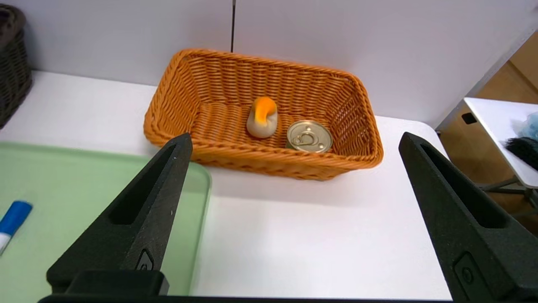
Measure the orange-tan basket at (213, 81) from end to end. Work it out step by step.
Real size ≈ 29.5 cm
Edges: (153, 98), (378, 133)
Size in the image = √((378 − 153)² + (133 − 98)²) = 228 px
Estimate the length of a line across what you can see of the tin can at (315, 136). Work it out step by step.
Real size ≈ 6.7 cm
Edges: (287, 134), (332, 138)
Size in the image = √((332 − 287)² + (138 − 134)²) = 45 px
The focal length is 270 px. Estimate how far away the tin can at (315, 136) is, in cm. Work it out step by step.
Distance from the camera = focal length × real size / size in the image = 270 × 6.7 / 45 = 40.2 cm
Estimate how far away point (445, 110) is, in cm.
52.6
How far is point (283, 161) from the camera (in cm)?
32.0
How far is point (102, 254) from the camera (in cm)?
6.7
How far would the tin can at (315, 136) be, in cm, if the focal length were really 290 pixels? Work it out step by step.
Distance from the camera = focal length × real size / size in the image = 290 × 6.7 / 45 = 43.2 cm
